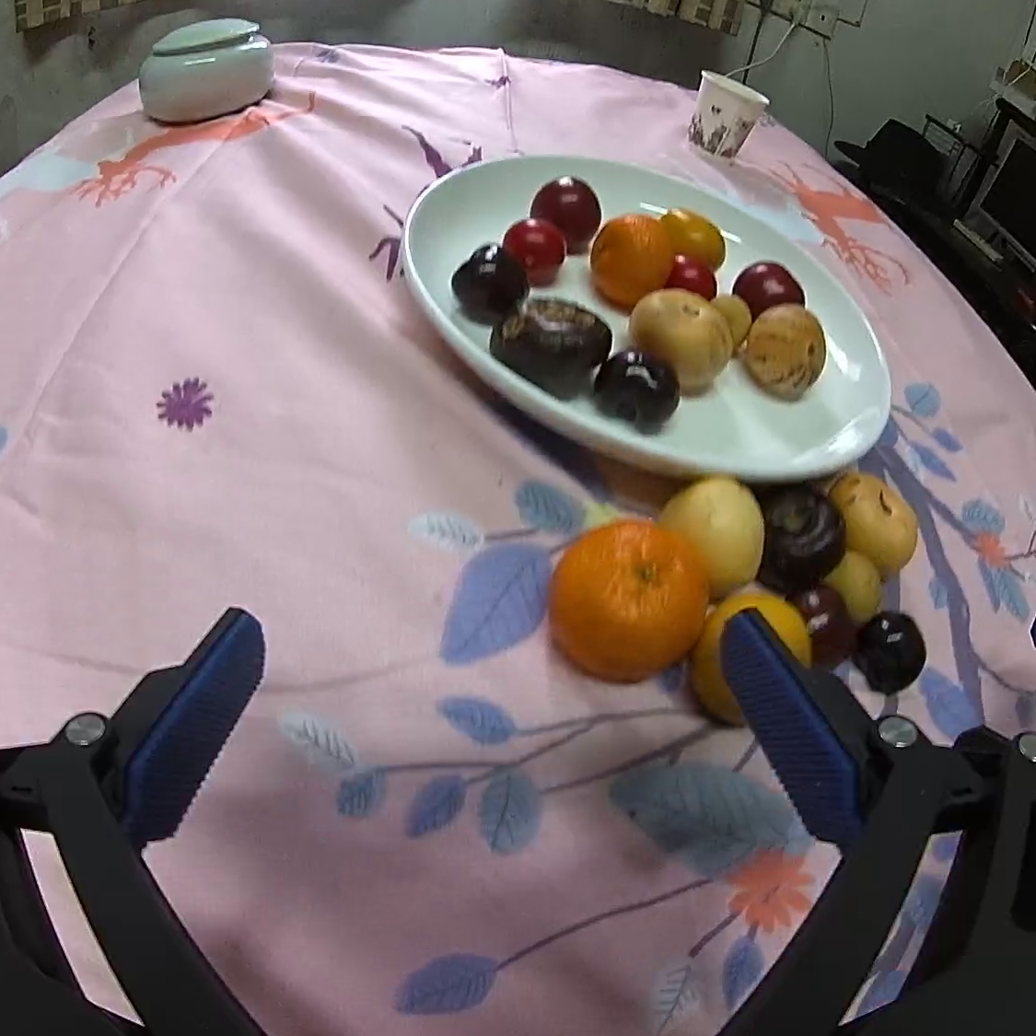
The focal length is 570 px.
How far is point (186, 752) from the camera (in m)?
0.072
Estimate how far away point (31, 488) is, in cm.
16.6
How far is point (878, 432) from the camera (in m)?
0.202
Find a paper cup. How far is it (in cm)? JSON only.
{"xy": [727, 109], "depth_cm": 43.0}
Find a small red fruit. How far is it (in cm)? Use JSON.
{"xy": [686, 274], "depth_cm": 26.3}
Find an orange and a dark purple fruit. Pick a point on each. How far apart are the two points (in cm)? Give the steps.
Orange: at (630, 590), depth ~ 14.2 cm
Dark purple fruit: at (635, 387), depth ~ 20.7 cm
Offset across the image ~ 6.3 cm
Depth offset = 20.7 - 14.2 = 6.5 cm
Total distance = sqrt(offset across the image**2 + depth offset**2) = sqrt(6.3**2 + 6.5**2) = 9.1 cm
